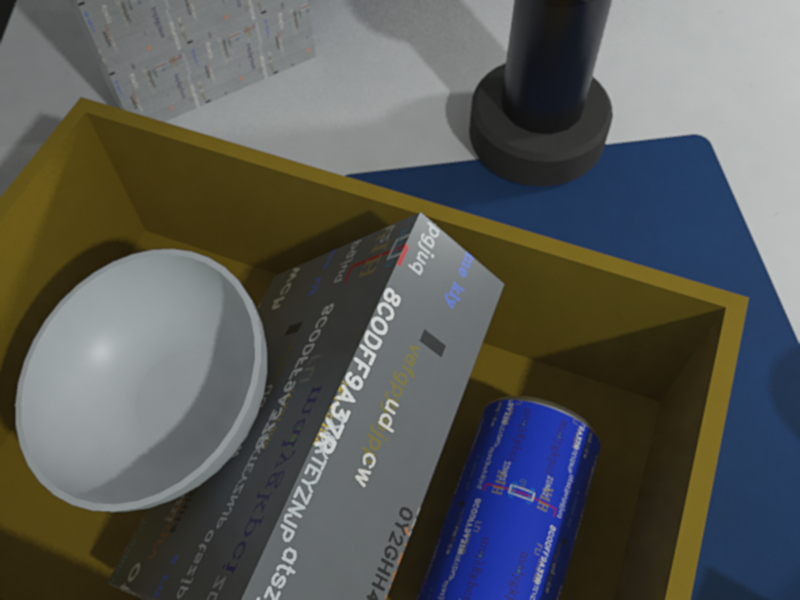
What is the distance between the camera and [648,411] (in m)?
0.479

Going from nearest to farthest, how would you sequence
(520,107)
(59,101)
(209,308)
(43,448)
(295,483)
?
(295,483) < (43,448) < (209,308) < (520,107) < (59,101)

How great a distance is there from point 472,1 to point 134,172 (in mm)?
340

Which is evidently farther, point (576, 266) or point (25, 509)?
point (25, 509)

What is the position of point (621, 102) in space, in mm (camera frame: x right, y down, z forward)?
(172, -153, 611)

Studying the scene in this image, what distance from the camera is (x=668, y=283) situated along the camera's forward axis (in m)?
0.388

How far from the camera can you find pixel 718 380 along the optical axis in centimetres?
36.2

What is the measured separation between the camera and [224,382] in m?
0.401

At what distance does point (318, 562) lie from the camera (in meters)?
0.307

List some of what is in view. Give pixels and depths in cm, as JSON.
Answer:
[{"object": "bowl", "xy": [141, 382], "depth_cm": 41.4}]

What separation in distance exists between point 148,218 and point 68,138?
0.323ft

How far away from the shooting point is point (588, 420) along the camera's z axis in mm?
477

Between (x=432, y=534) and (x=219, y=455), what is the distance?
15.5 centimetres

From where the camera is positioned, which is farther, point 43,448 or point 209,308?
point 209,308

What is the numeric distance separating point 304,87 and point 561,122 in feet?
0.685

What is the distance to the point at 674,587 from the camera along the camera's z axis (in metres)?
0.317

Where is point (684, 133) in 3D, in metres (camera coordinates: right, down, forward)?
(0.214, -0.125, 0.595)

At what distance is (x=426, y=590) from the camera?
38.3cm
